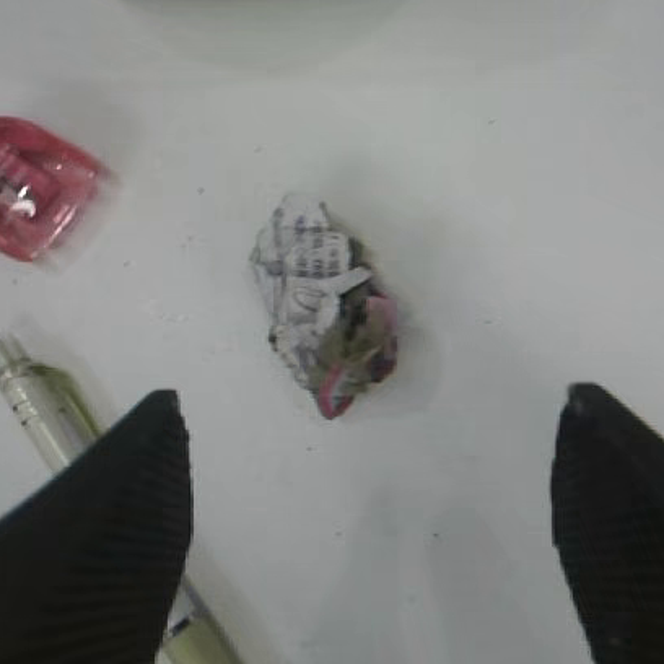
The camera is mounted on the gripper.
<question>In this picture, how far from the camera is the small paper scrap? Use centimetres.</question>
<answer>19.8 cm</answer>
